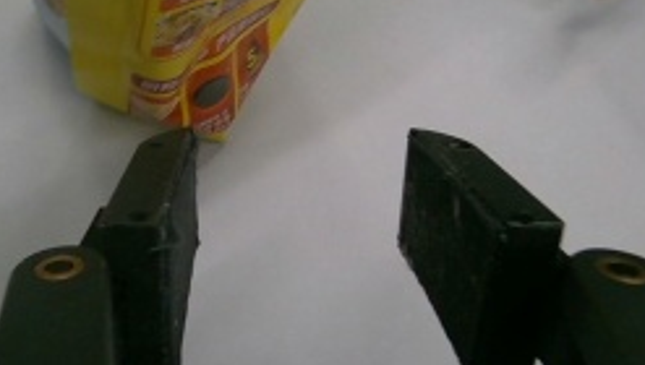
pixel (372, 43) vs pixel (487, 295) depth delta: 5.8 inches.
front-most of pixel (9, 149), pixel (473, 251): Pixel (473, 251).
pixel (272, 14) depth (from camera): 5.9 inches.
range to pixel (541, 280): 3.2 inches.
